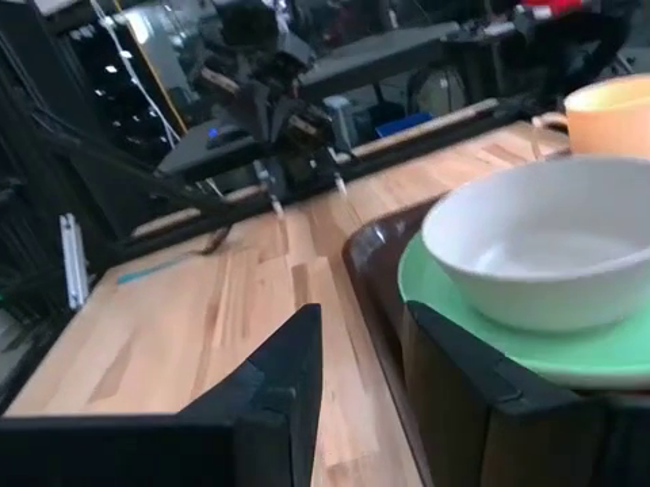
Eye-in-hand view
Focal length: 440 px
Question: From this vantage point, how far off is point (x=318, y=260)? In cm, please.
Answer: roughly 51.8 cm

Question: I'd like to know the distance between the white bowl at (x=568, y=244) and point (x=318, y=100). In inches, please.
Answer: roughly 30.5 in

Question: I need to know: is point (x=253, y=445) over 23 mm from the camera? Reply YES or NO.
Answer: YES

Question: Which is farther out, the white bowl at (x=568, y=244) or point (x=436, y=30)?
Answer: point (x=436, y=30)

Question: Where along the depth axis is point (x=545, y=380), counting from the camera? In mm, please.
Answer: roughly 66 mm

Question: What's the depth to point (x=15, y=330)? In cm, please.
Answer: roughly 282.4 cm

